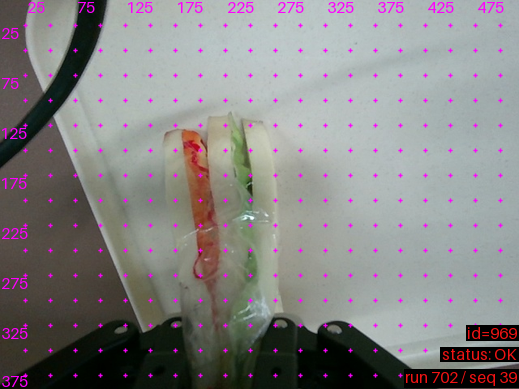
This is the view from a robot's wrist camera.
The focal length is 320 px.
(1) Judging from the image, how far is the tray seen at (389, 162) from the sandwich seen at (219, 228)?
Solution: 10.5 cm
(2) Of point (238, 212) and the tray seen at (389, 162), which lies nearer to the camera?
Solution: I'd say point (238, 212).
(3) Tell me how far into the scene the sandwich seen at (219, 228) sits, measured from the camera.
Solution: Estimated at 12.2 cm.
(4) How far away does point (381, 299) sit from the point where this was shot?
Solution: Around 19.6 cm.
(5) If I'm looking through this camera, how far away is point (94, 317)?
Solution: Roughly 20.9 cm.
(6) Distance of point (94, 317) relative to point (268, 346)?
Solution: Roughly 16.1 cm in a straight line.
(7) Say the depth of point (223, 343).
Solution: The camera is 10.3 cm from point (223, 343).
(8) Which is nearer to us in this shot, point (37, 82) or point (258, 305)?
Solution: I'd say point (258, 305).
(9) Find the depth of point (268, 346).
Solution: Around 10.0 cm.
